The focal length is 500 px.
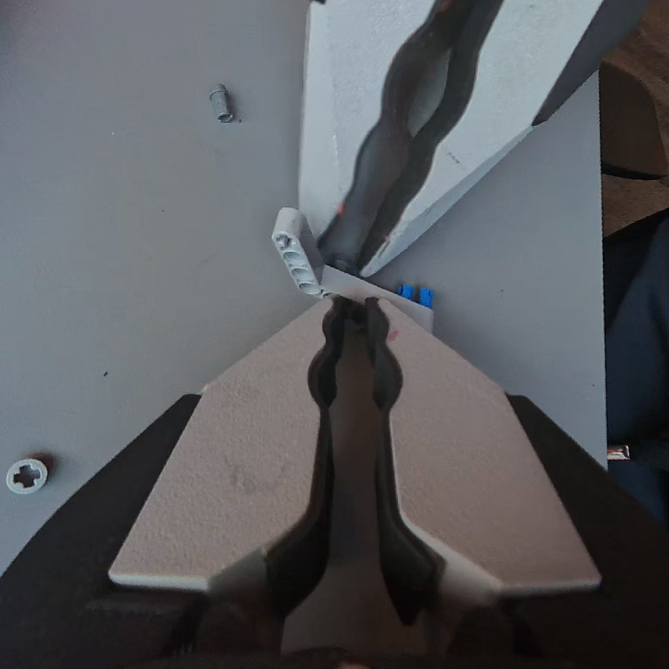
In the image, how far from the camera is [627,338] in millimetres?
285

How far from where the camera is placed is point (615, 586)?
6.1 cm

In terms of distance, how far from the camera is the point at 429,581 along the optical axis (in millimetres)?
68

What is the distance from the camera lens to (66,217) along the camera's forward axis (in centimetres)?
13.3

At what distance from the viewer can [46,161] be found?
134 mm

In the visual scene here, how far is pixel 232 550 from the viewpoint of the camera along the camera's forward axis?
6.8cm

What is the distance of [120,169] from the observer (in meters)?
0.14
